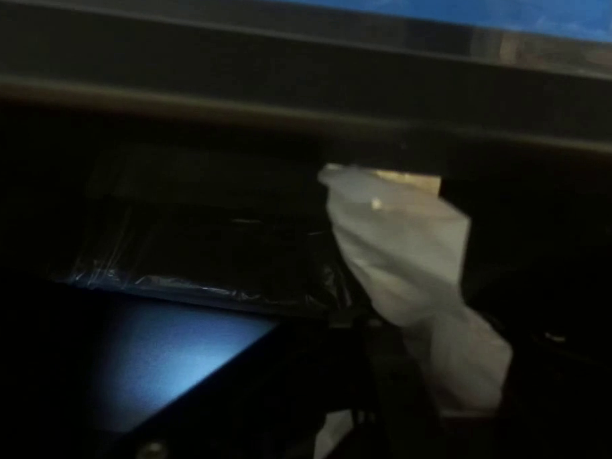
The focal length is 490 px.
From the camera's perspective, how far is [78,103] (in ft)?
0.300

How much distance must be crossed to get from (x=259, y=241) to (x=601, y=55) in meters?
0.406

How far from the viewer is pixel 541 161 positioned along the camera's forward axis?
9.1 cm

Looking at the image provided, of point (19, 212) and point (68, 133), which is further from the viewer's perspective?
point (19, 212)

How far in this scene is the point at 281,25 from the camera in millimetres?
92

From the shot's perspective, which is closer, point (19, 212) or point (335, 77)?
point (335, 77)

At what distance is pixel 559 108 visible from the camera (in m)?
0.089

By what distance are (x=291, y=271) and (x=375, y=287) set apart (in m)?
0.349

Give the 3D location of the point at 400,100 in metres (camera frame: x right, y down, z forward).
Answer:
(0.017, -0.023, 0.089)

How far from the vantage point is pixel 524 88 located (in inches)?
3.53

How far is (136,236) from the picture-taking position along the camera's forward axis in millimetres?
481

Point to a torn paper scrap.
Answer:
(404, 257)

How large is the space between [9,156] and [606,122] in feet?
1.167

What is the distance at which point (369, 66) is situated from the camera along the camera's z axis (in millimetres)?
90

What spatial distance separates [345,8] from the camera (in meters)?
0.093

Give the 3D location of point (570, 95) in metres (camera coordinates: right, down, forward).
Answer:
(0.048, -0.024, 0.089)
